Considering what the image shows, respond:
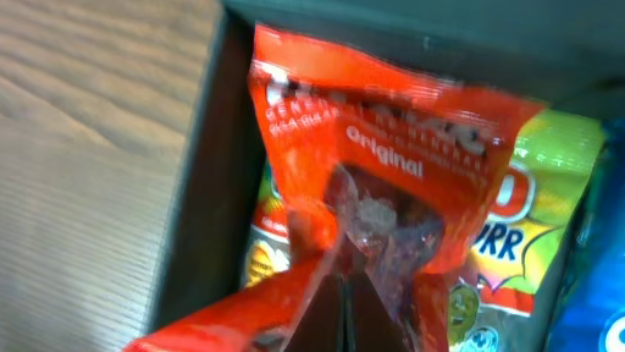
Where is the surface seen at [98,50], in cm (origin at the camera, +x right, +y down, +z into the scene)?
(-11.8, -6.9, 22.3)

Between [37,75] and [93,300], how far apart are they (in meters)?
0.130

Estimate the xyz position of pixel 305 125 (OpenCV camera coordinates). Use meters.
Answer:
(-0.002, -0.017, 0.134)

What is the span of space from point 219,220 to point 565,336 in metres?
0.141

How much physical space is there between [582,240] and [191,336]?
146mm

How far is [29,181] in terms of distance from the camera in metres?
0.234

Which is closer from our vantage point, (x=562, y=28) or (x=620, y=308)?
(x=562, y=28)

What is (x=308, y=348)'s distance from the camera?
6.4 cm

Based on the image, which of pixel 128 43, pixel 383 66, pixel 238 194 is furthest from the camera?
pixel 128 43

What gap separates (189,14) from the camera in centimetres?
21.2

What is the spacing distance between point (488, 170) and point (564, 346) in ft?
0.247

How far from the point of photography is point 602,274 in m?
0.140

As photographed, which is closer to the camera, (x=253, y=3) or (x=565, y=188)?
(x=253, y=3)

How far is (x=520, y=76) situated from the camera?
0.121m

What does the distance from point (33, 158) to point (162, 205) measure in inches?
3.30

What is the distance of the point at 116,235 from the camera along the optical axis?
0.223 meters

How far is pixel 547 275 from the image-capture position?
0.523 feet

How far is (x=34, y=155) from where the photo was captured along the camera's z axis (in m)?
0.233

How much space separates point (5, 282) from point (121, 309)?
7.3 cm

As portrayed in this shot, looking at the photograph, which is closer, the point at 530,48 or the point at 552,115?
the point at 530,48

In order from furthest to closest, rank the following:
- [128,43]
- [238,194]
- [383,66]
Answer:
[128,43]
[238,194]
[383,66]

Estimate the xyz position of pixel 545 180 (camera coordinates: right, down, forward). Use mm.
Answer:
(94, 2, 154)

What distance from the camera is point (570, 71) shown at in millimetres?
108
